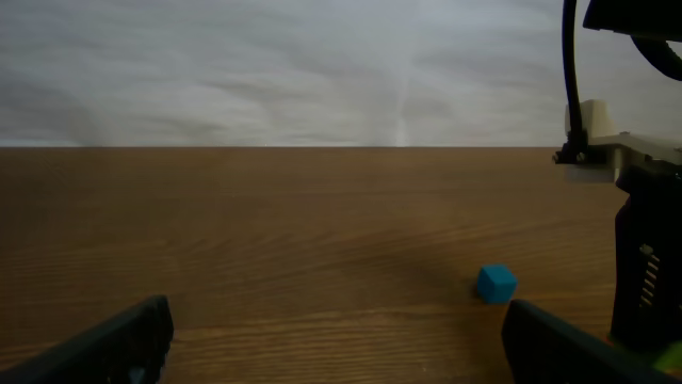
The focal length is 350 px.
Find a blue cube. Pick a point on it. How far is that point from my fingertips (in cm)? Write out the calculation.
Where the fingertips would meet: pixel (334, 320), depth ≈ 9.6 cm
Blue cube: pixel (496, 285), depth ≈ 33.3 cm
Ahead = object depth - fingertip depth = 33.3 - 9.6 = 23.7 cm
Right of the fingertips ≈ 15.7 cm
Down from the fingertips ≈ 5.4 cm
Total distance = √(ahead² + right² + down²) = √(23.7² + 15.7² + 5.4²) = 28.9 cm
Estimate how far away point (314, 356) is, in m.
0.281
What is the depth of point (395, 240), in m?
0.423
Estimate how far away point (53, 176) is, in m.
0.492
